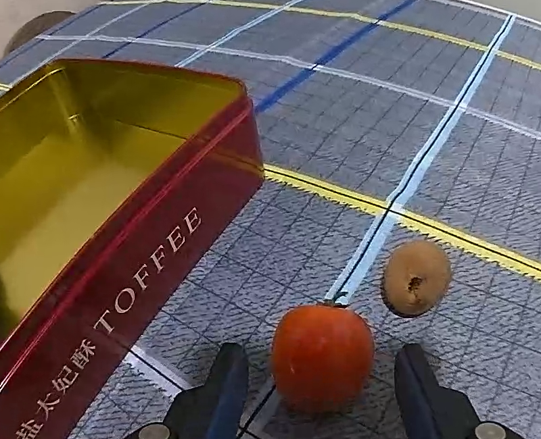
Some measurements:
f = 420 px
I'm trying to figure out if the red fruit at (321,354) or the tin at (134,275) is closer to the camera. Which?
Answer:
The red fruit
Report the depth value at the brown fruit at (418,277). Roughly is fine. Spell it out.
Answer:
One hundred thirty-two millimetres
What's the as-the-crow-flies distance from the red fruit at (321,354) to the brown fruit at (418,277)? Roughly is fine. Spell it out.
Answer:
Forty-five millimetres
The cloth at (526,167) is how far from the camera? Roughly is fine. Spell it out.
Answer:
One hundred ninety millimetres
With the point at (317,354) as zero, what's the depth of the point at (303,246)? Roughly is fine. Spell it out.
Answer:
Sixty-two millimetres
